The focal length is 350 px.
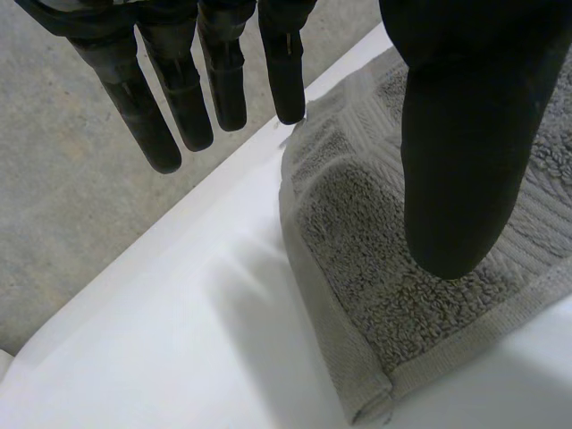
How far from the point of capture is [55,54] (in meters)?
0.443

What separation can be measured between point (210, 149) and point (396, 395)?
496 mm

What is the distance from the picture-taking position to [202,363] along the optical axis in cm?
19.3

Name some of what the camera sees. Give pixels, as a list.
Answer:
- flat towel (384, 268)

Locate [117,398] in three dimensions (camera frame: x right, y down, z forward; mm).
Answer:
(-107, 115, 220)

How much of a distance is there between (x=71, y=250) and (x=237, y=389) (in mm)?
434

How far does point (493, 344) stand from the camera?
3.94 inches

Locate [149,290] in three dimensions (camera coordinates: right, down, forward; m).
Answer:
(-0.128, 0.068, 0.325)

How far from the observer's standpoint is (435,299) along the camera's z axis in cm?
11.7

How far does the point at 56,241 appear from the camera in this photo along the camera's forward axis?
18.93 inches

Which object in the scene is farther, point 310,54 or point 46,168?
point 310,54

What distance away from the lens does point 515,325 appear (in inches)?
3.93

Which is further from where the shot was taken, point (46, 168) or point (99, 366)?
point (46, 168)

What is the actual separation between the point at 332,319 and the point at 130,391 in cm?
15.4

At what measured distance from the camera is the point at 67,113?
45.9 centimetres

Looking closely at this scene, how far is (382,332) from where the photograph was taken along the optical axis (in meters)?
0.120

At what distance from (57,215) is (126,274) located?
0.154m

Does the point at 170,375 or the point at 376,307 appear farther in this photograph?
the point at 170,375
